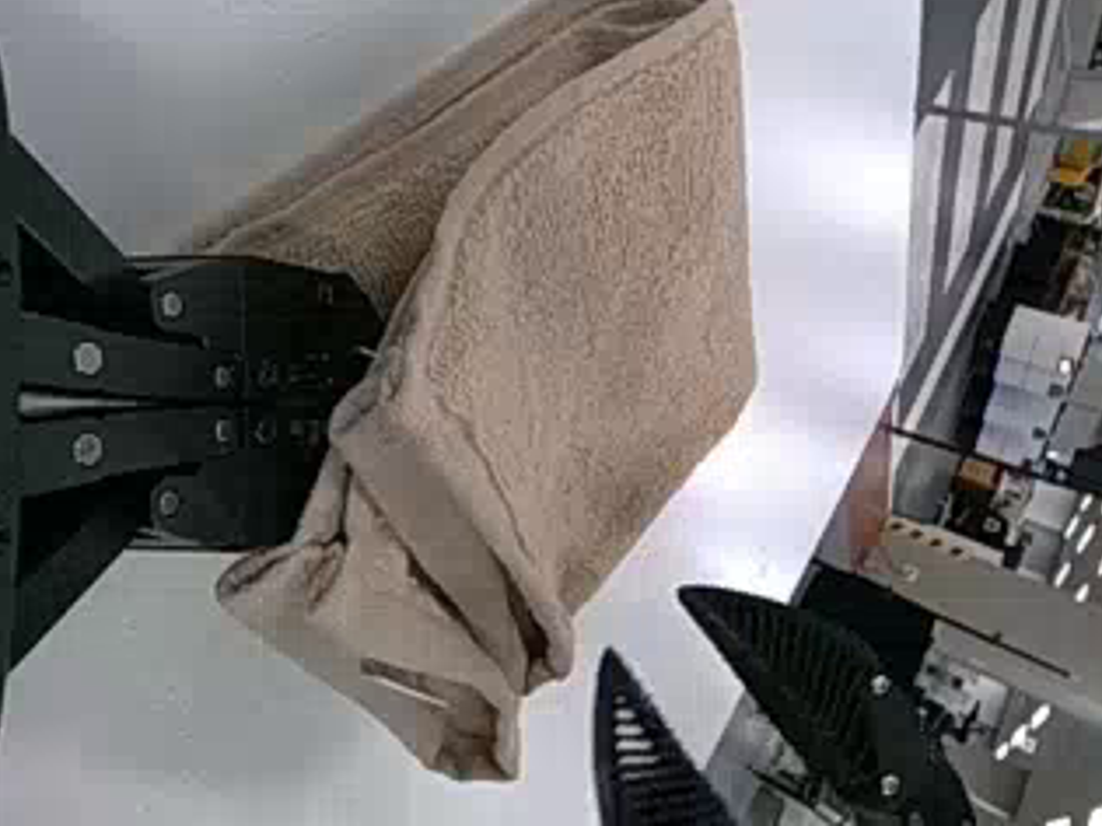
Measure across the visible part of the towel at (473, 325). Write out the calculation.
True span ~ 19.8 cm
Edges: (460, 55), (496, 779)
Apparent span = sqrt((496 - 460)**2 + (779 - 55)**2) = 725 px
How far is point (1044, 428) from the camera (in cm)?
814.9
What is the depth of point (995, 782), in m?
6.018
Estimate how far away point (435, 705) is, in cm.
19.1
